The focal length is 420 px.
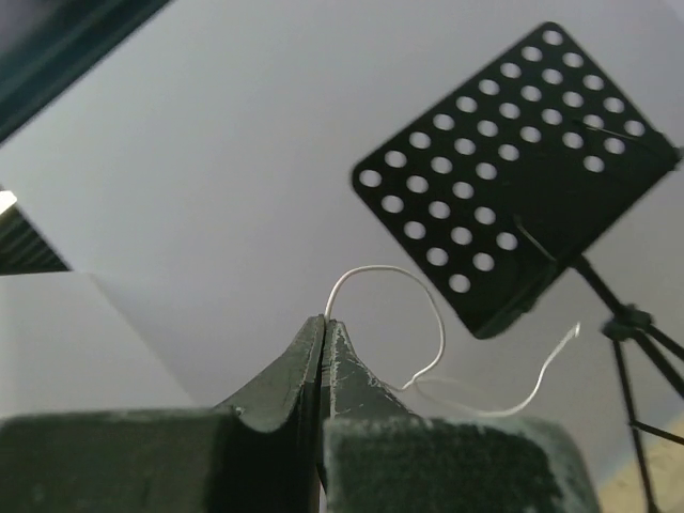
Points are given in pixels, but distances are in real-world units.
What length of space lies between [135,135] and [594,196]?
725 mm

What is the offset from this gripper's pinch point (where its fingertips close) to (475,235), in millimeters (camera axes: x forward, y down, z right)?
(375, -55, 167)

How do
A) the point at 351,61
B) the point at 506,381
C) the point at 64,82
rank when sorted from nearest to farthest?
the point at 506,381
the point at 351,61
the point at 64,82

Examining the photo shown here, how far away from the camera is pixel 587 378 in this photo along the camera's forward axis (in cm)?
60.8

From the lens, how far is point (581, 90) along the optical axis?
57.5cm

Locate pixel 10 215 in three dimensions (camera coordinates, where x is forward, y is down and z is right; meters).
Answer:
(1.984, -0.215, -1.632)

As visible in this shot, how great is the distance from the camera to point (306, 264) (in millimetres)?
687

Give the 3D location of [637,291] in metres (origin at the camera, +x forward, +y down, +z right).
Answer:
(0.599, 0.045, 0.419)

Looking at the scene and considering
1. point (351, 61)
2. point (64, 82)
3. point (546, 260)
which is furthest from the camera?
point (64, 82)

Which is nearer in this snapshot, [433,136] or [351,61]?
[433,136]

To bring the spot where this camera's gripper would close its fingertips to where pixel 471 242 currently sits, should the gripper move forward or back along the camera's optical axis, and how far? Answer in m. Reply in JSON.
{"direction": "forward", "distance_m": 0.373}

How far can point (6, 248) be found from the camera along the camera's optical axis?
2.042 m

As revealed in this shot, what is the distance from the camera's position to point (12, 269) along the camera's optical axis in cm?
205.2

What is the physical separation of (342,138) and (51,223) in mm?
532

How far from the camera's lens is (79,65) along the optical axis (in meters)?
1.630

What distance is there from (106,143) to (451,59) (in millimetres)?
598

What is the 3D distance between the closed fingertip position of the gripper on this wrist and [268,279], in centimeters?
55.9

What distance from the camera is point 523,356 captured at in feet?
2.010

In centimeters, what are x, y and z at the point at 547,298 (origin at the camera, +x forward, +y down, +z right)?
(61.2, 5.7, 29.4)

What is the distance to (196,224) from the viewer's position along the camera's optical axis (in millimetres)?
704

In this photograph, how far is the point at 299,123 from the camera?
0.688m

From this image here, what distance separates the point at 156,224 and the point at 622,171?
716 millimetres

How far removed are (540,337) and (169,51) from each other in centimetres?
76.4

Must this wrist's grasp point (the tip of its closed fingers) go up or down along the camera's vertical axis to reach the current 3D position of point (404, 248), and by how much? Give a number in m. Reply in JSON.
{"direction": "up", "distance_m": 0.039}

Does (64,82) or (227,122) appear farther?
(64,82)

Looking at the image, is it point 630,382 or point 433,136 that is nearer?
point 433,136

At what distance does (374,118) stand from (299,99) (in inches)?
5.06
